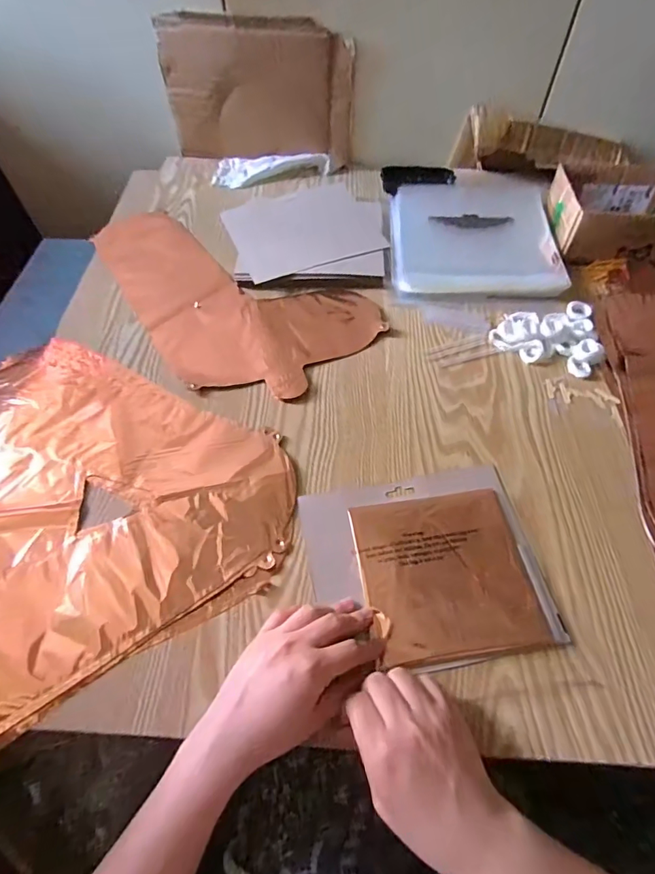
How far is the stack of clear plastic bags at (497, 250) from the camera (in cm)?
62.9
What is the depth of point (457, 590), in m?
0.384
